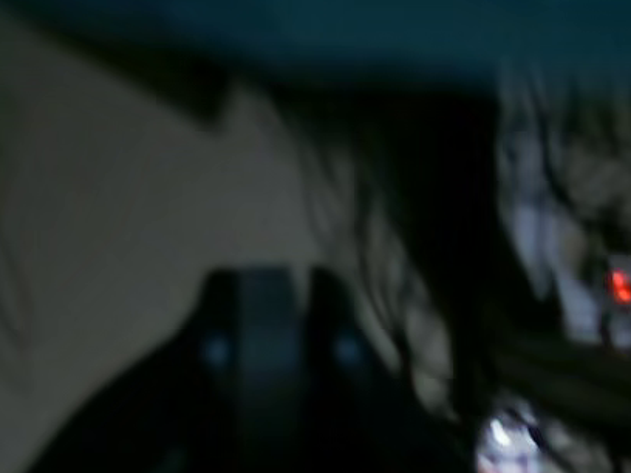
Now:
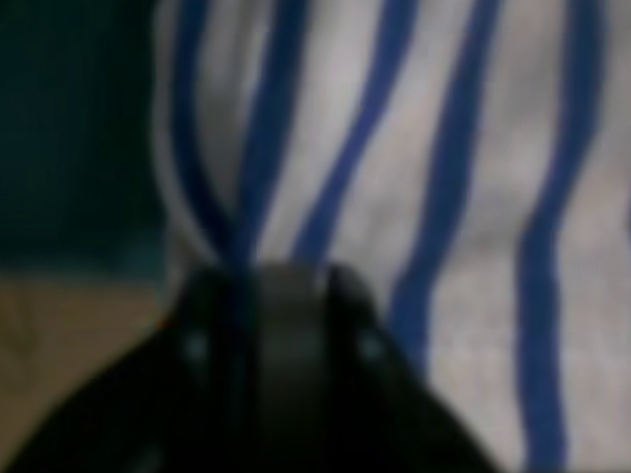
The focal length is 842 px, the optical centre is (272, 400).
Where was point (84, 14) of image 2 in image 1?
out of view
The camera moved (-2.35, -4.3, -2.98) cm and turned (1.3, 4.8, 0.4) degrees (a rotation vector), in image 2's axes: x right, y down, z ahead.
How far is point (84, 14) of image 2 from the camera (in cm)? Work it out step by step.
Match in image 1: out of view, so can't triangulate
Estimated depth ≈ 17.3 cm
